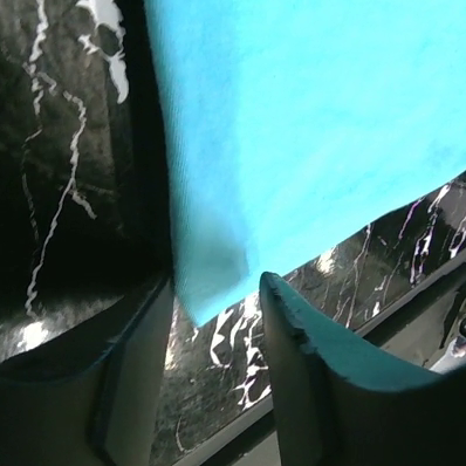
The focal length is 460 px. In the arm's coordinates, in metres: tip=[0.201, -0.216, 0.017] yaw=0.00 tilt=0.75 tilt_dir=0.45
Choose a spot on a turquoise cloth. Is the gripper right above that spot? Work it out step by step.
Turquoise cloth: pixel (334, 73)
Where the gripper would land: (207, 280)
Gap right in the image: about 0.053 m
Gap up in the image: about 0.059 m
Image right, in the arm's axes = (cos(yaw), sin(yaw)) = (cos(0.00), sin(0.00)) = (1.000, 0.000)
Image up, in the arm's axes = (-sin(yaw), cos(yaw)) = (0.000, 1.000)
Move = gap right * image right + gap up * image up = 0.053 * (1.000, 0.000) + 0.059 * (0.000, 1.000) = (0.053, 0.059) m
Goal = tip + move = (0.201, -0.216) + (0.053, 0.059) = (0.254, -0.157) m
Distance to move = sqrt(0.053^2 + 0.059^2) = 0.079 m
Lined up (within 0.02 m)? 0.079 >= 0.02, so no
